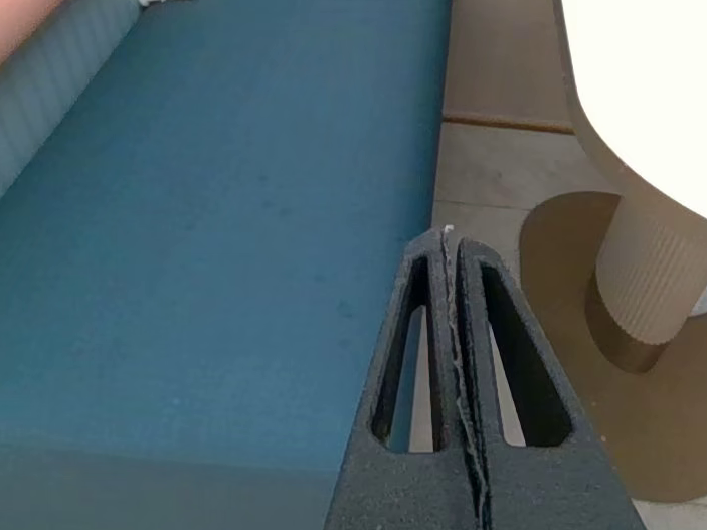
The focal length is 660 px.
Operator: Would the spot at pixel column 429, row 30 be farther from the viewpoint than the spot at pixel column 94, row 436?
Robot: Yes.
Operator: Would the spot at pixel column 16, row 25 be farther from the viewpoint than the spot at pixel column 291, row 100?
Robot: No.
Operator: Would the spot at pixel column 169, row 37 be farther from the viewpoint than the spot at pixel column 706, row 60?
Robot: Yes.
Operator: distance camera the spot at pixel column 698, row 508
Reply in plain English.
Robot: 1.096 m or so.
Operator: Determine the distance from the spot at pixel column 291, row 100 to the spot at pixel column 698, row 508. Reply in plain English.
Robot: It's about 0.958 m.
